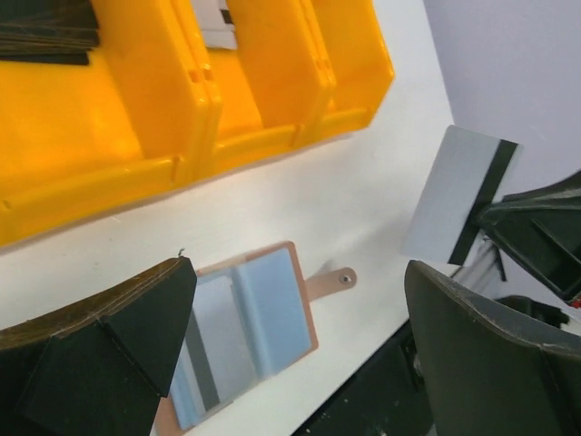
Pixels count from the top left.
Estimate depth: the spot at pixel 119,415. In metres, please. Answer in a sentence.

From the viewpoint of this photo, the spot at pixel 119,415 is 0.095 meters away.

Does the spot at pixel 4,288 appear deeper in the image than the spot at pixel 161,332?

yep

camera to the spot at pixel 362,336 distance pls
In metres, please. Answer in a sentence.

The z-distance from the camera to the spot at pixel 362,336 is 0.427 meters.

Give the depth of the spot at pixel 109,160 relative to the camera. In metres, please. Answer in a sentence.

The z-distance from the camera to the spot at pixel 109,160 is 0.264 meters.

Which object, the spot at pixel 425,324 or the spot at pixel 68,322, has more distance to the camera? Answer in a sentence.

Depth comparison of the spot at pixel 425,324 and the spot at pixel 68,322: the farther is the spot at pixel 425,324.

